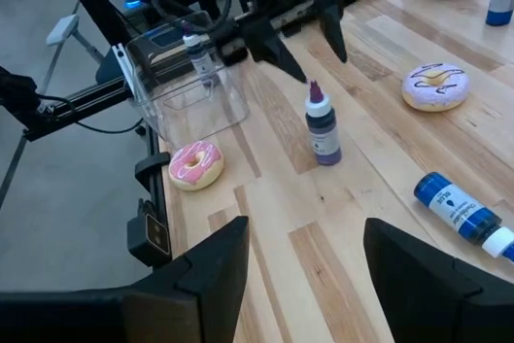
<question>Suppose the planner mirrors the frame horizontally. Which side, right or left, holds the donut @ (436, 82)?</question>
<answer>Left</answer>
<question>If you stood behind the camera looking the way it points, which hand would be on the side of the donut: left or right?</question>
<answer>Right</answer>
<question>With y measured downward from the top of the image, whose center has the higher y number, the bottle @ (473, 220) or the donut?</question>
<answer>The bottle</answer>
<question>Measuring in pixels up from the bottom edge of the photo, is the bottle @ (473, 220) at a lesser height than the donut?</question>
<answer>Yes</answer>
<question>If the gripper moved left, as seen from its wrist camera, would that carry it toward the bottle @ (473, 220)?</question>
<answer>No</answer>
